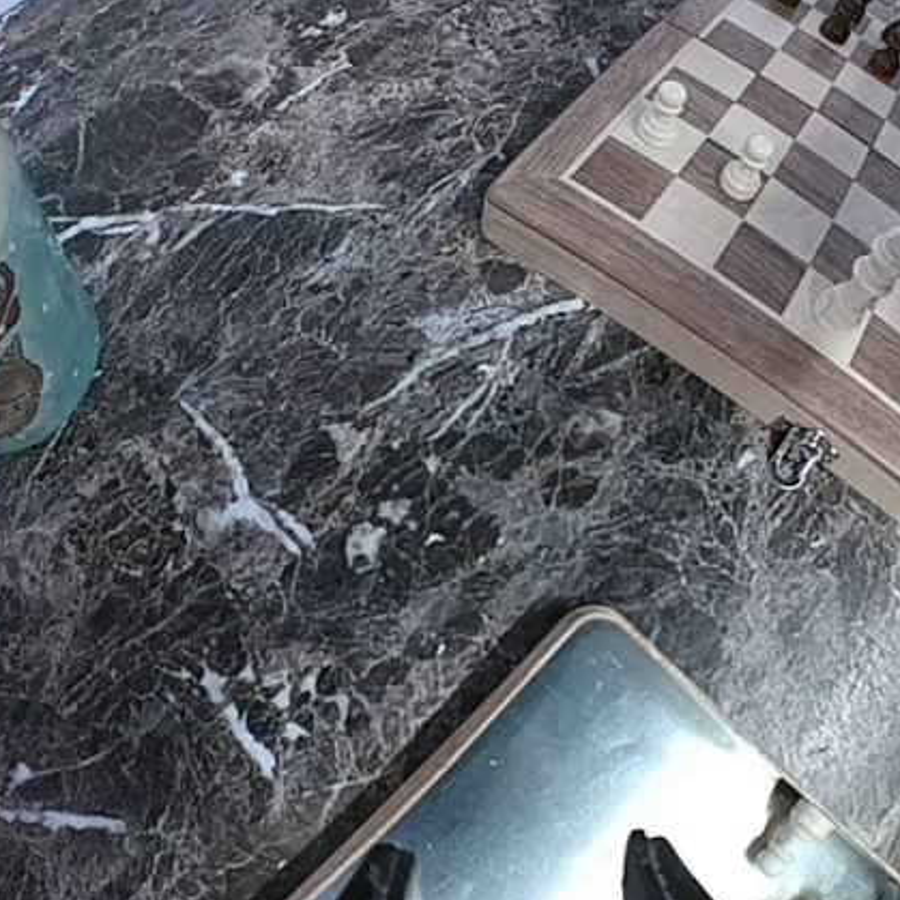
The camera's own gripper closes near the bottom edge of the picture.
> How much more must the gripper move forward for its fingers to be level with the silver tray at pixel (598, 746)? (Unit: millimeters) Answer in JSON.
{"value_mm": 106}
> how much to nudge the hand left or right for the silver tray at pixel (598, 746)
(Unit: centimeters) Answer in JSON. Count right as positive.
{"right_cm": 2.6}
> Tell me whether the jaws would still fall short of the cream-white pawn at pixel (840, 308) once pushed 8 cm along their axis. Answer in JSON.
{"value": true}
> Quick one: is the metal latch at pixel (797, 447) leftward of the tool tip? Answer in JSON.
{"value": false}
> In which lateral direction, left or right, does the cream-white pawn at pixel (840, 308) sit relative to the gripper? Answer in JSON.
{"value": "right"}
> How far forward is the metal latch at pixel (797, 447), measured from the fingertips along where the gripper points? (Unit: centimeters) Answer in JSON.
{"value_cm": 17.5}
